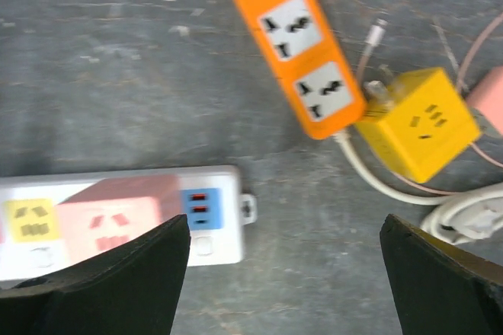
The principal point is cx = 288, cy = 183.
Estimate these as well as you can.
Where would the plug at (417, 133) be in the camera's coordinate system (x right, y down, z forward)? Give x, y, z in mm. [89, -35, 226]
